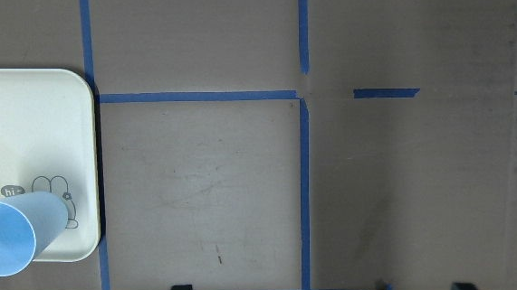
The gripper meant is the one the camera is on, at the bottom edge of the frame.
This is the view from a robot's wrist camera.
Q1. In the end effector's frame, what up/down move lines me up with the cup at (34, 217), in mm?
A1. Down 50 millimetres.

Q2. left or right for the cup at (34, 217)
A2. Left.

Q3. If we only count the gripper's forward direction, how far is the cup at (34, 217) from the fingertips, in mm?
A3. Approximately 257 millimetres.

